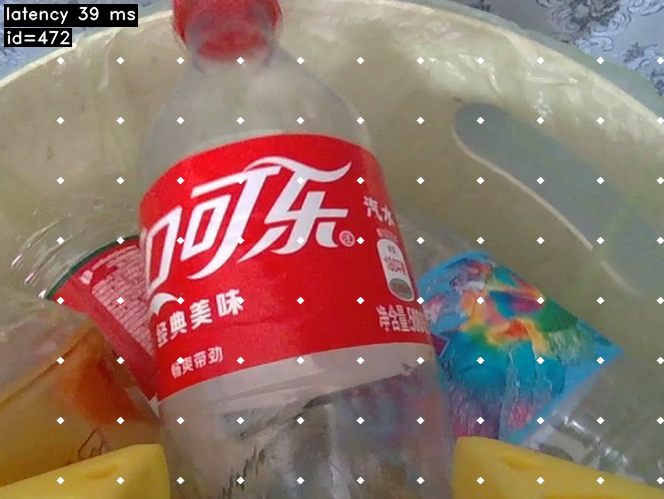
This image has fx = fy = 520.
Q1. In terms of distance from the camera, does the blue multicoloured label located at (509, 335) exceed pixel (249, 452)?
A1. Yes.

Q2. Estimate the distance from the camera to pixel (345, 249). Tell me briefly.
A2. Estimated at 11.3 centimetres.

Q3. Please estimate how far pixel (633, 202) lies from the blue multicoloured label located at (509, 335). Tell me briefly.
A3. Around 5.7 centimetres, point to point.

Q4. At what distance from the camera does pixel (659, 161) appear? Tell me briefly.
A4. Depth: 14.1 centimetres.

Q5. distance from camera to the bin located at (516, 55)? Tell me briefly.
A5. Somewhere near 16.1 centimetres.

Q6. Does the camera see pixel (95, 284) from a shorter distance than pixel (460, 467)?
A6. No.

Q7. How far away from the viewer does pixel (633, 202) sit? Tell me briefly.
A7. 15.3 centimetres from the camera.

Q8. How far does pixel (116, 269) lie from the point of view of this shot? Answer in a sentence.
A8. I'd say 17.5 centimetres.

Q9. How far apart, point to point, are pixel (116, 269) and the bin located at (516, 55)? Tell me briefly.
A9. Roughly 14.5 centimetres in a straight line.

